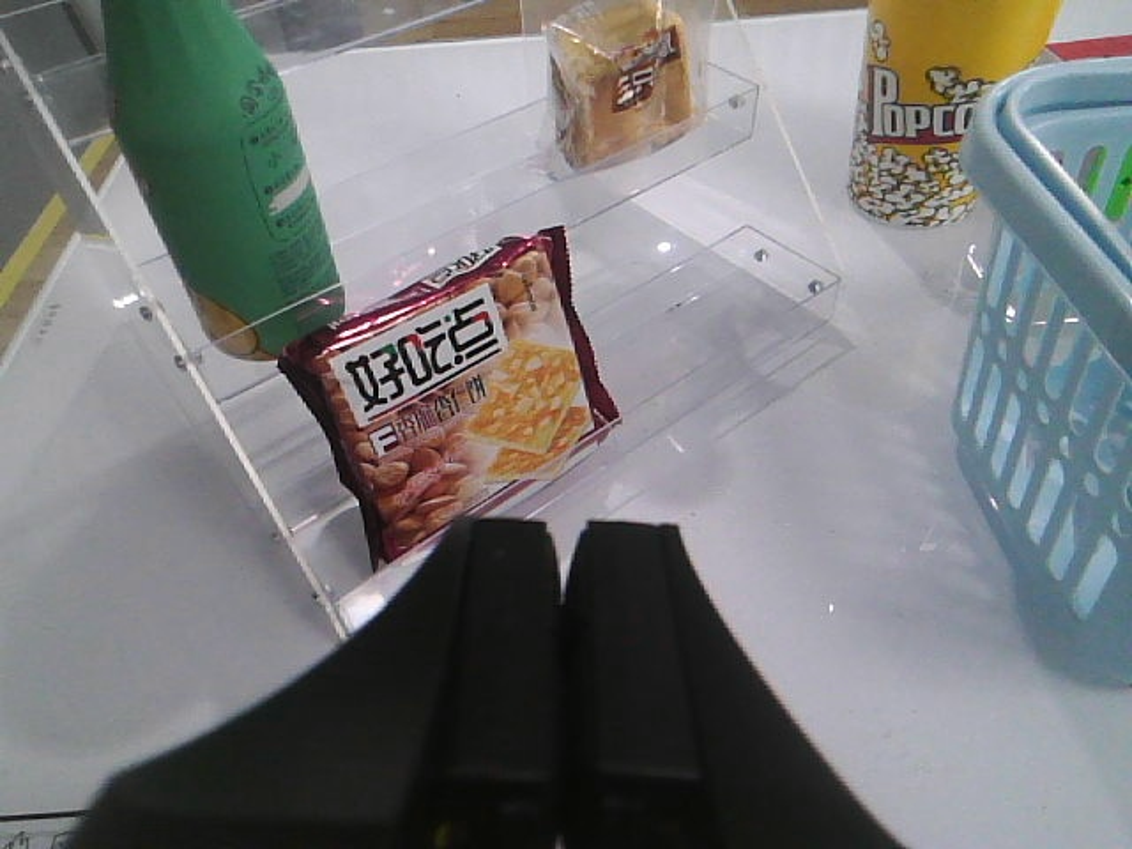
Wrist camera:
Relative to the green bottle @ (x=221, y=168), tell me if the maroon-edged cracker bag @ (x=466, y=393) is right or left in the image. Right
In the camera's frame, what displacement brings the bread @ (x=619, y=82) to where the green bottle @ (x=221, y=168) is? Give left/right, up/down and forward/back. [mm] Left 157 mm, then down 73 mm, then back 114 mm
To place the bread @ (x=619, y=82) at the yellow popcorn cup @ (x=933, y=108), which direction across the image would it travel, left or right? Right
